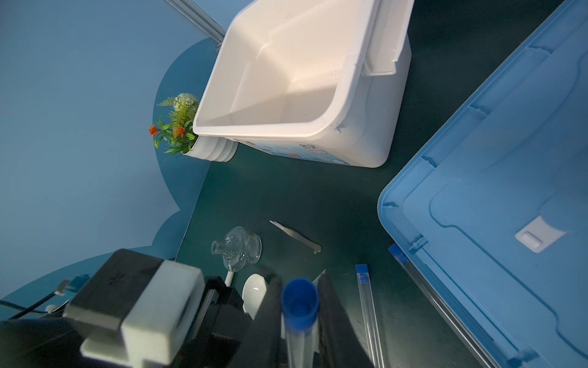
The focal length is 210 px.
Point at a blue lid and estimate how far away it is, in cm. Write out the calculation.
Pixel: (299, 294)
Opposite edges: (281, 304), (318, 304)
Apparent span = 318 − 281 = 37 px
Real span ≈ 1.4 cm
Distance = focal length × real span ÷ apparent span = 210 × 1.4 ÷ 37 = 7.9 cm
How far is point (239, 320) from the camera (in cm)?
14.7
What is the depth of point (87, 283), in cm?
9.0
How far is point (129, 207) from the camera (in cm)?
60.9
